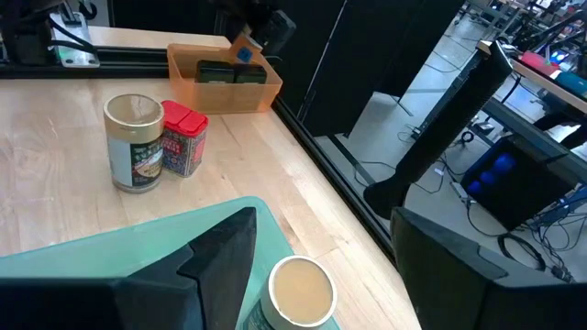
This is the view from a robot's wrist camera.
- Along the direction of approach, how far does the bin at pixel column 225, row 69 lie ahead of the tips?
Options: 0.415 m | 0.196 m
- 0.415 m
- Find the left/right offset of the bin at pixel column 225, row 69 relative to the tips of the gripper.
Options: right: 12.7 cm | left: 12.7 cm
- left: 12.7 cm
